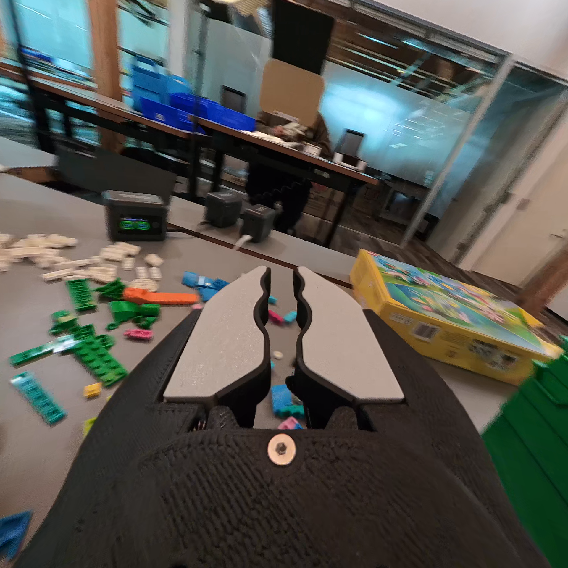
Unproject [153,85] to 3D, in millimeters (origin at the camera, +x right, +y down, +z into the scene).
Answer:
(-909, -1391, 1666)

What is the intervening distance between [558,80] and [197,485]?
474.2 centimetres

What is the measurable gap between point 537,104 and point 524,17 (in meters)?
1.158

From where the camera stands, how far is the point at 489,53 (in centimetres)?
271.5

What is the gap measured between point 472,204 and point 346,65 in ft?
9.525

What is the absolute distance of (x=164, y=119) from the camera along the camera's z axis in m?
1.572

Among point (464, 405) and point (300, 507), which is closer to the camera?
point (300, 507)

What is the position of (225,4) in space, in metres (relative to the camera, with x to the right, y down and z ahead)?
(-0.278, -1.336, 1.140)

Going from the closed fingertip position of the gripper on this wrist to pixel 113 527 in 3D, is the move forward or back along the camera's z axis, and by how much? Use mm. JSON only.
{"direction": "back", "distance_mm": 105}

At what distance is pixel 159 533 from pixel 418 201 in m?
4.276

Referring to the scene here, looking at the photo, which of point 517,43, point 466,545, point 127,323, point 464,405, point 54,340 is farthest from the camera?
point 517,43

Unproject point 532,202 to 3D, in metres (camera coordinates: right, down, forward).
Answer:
(3.469, -1.137, 3.324)

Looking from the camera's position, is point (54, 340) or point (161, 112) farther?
point (161, 112)

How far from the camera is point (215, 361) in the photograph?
0.073 meters

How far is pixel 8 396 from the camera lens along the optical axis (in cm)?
15.5

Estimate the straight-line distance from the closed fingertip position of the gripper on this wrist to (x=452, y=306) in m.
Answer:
0.318

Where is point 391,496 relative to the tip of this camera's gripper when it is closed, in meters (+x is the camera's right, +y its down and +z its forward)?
(0.020, 0.047, -0.101)

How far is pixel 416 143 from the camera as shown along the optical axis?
3.210m

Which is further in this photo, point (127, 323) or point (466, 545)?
point (127, 323)

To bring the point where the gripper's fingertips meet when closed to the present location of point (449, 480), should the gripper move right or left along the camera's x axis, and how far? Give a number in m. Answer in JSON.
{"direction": "right", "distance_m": 0.033}

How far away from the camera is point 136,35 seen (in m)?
3.397

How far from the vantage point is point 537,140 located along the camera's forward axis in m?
3.112

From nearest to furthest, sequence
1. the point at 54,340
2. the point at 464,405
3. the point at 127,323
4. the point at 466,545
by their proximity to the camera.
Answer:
the point at 466,545 → the point at 54,340 → the point at 127,323 → the point at 464,405

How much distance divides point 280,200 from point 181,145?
29.64 inches

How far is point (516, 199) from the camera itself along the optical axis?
3319mm

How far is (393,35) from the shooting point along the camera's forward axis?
109.55 inches

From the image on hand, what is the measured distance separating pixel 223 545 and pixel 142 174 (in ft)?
2.044
